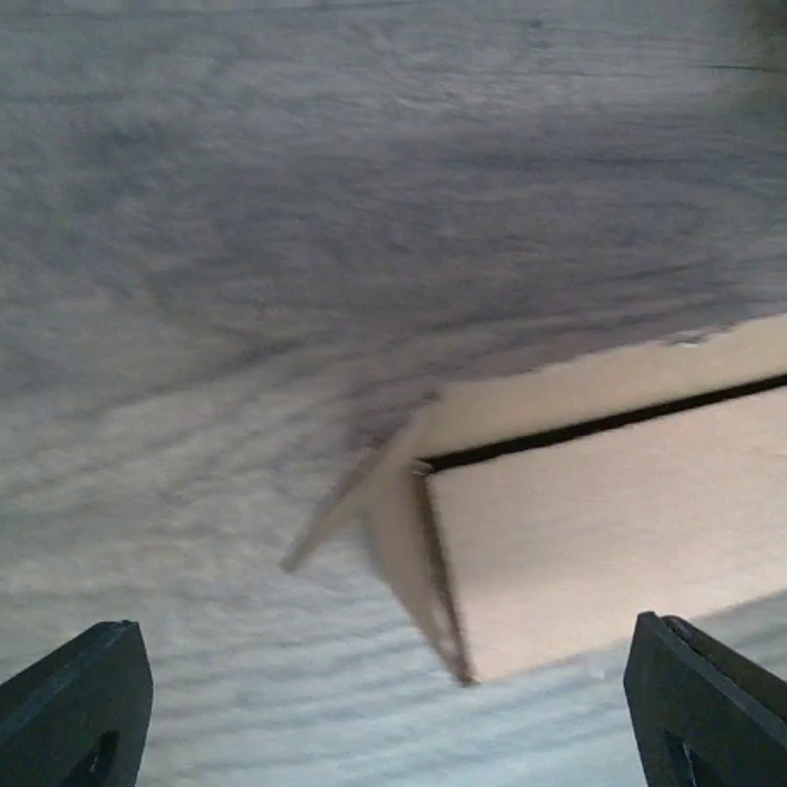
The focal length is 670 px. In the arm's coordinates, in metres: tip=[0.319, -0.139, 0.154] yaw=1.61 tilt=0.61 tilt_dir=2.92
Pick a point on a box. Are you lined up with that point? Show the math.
Box: pixel (694, 481)
Where the gripper would land if lowered straight down: (317, 574)
Gap right in the image ≈ 0.082 m
Gap up in the image ≈ 0.028 m
Image right, in the arm's axes = (cos(yaw), sin(yaw)) = (cos(1.61), sin(1.61)) = (-0.039, 0.999)
Image up, in the arm's axes = (-sin(yaw), cos(yaw)) = (-0.999, -0.039)
Move = gap right × image right + gap up × image up = 0.082 × (-0.039, 0.999) + 0.028 × (-0.999, -0.039) = (-0.031, 0.081) m
New position = tip + move = (0.319, -0.139) + (-0.031, 0.081) = (0.288, -0.058) m
Distance to move = √((-0.031)² + 0.081²) = 0.087 m
Lined up (within 0.02 m)? 0.087 ≥ 0.02, so no
